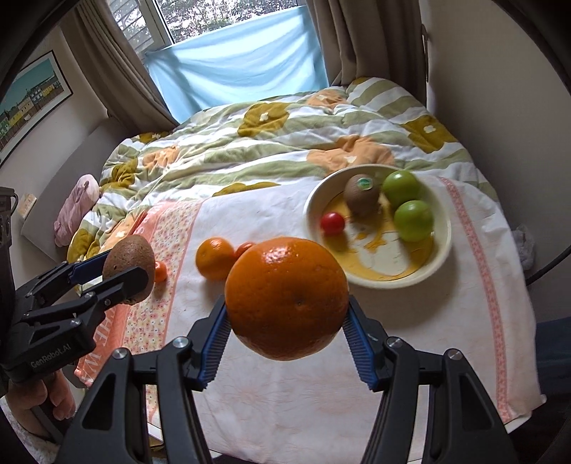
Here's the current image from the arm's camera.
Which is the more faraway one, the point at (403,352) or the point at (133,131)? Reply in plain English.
From the camera's viewpoint, the farther of the point at (403,352) and the point at (133,131) is the point at (133,131).
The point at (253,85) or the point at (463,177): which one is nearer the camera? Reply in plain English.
From the camera's viewpoint, the closer of the point at (253,85) and the point at (463,177) is the point at (463,177).
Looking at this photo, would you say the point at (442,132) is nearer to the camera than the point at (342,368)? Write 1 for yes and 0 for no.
0
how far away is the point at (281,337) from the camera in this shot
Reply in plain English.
The depth at the point at (281,337) is 81 millimeters.
